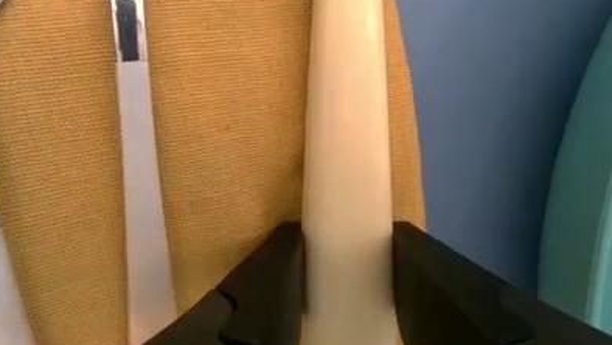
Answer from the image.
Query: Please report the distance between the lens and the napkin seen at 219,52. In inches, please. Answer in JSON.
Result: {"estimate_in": 3.7}
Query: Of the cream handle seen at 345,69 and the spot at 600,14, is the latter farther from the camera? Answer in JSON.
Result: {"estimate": true}
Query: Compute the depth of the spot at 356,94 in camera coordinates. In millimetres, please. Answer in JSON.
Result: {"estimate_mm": 96}
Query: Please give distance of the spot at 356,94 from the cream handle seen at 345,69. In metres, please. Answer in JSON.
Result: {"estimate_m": 0.005}
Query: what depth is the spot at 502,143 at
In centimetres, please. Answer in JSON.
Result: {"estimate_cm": 12.2}
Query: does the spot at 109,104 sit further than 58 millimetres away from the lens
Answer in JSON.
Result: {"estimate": true}
